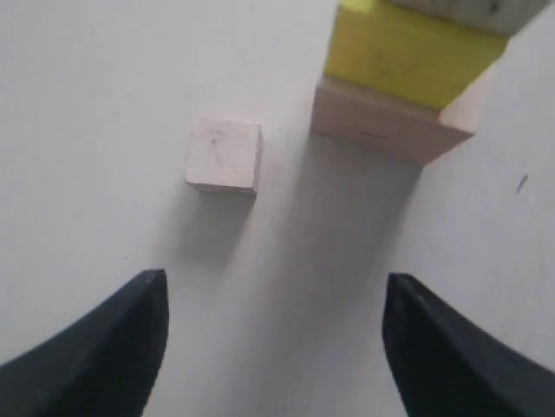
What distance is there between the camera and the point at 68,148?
0.295 m

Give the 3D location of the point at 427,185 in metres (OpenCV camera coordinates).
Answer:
(0.098, -0.002, 0.277)

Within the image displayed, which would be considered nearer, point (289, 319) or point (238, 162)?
point (238, 162)

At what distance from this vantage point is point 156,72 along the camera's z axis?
0.301 m

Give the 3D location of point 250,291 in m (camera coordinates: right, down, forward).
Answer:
(-0.016, 0.065, 0.272)

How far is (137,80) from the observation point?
301 millimetres

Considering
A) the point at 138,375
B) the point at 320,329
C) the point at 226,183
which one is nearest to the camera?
the point at 138,375

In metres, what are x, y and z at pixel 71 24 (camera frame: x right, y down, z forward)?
(-0.147, -0.118, 0.311)

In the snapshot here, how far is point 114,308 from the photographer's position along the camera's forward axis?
9.2 centimetres

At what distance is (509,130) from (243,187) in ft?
0.587

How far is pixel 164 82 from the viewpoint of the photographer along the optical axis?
0.983ft

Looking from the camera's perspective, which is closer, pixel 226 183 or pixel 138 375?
pixel 138 375

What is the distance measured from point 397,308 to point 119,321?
6.6 centimetres

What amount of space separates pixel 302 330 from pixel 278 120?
13.7 cm

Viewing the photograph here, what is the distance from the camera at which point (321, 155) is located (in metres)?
0.284

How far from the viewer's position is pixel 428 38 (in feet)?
0.497

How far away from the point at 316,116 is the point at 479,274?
140mm

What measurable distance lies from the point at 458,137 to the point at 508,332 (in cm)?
13.2

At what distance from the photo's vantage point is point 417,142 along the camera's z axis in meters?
0.238

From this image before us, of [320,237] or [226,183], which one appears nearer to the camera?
[226,183]

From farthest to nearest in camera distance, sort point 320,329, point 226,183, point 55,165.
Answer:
point 55,165 → point 320,329 → point 226,183

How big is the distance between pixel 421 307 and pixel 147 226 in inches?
8.68

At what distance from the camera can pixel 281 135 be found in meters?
0.288
